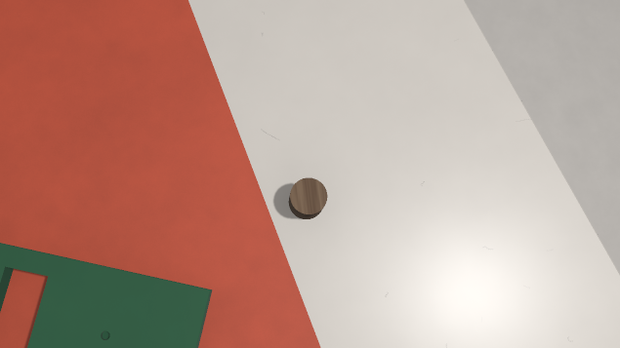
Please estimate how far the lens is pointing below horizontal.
approx. 77 deg
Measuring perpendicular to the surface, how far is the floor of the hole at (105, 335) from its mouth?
approx. 0.004 metres
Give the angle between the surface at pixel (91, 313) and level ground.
approx. 0 deg
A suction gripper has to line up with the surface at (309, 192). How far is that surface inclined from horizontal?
approx. 0 deg
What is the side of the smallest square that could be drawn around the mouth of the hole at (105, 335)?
approx. 0.006 metres
